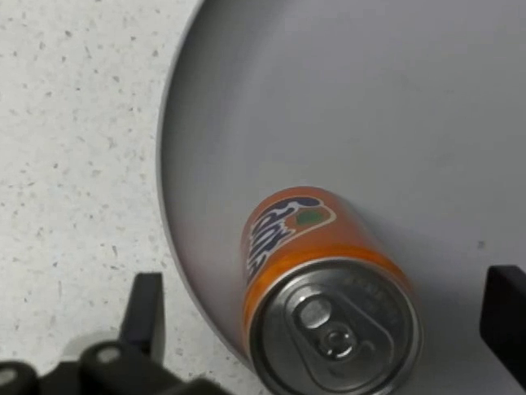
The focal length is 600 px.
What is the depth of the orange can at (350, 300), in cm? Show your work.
True size ≈ 5.1 cm
Edges: (244, 300), (412, 300)
Size in pixels = 412 - 244 = 168 px
Depth = focal length * true size / size in pixels = 600 * 5.1 / 168 = 18.2 cm
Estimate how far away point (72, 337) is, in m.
0.293
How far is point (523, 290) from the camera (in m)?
0.143
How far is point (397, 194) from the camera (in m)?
0.275
